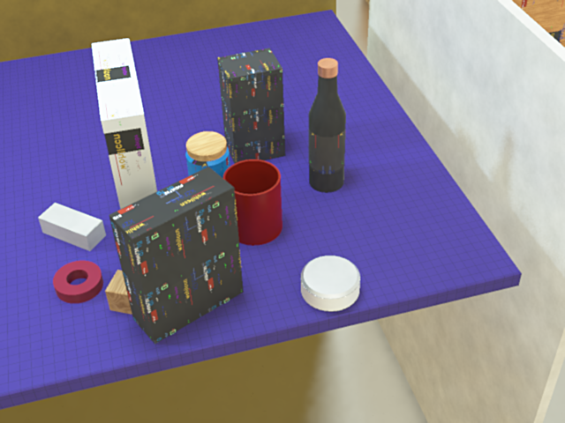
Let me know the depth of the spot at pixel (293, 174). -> 4.4 ft from the camera.
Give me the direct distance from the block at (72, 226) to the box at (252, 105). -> About 1.2 ft.
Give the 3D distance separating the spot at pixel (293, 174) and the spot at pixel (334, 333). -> They're about 3.4 ft apart.
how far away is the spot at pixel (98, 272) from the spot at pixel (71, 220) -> I'd say 0.4 ft.
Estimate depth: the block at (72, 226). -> The block at (72, 226) sits about 4.0 ft away.
